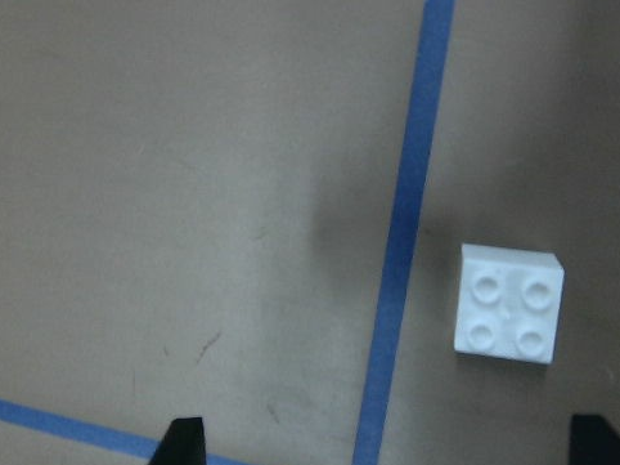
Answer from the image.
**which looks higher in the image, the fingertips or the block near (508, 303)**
The block near (508, 303) is higher in the image.

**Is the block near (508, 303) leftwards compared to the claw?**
no

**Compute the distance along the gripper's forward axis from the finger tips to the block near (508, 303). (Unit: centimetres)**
It's 3.9 cm.

